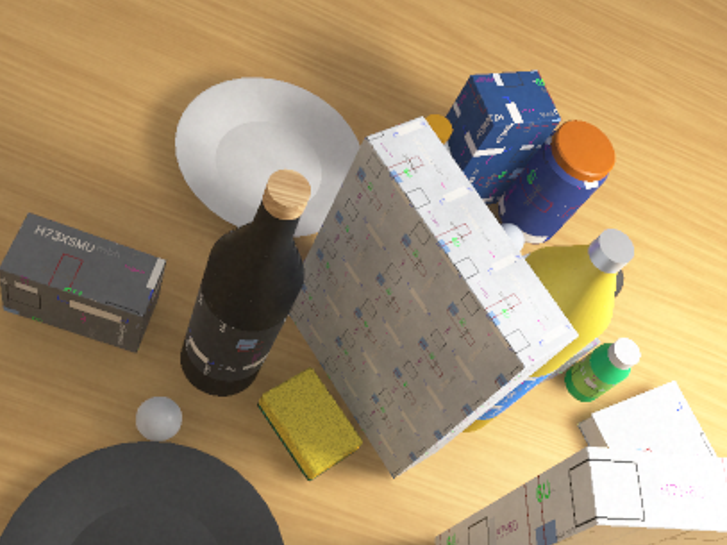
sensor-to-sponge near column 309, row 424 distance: 81.6 cm
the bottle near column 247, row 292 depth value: 66.5 cm
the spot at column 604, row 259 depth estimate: 64.5 cm
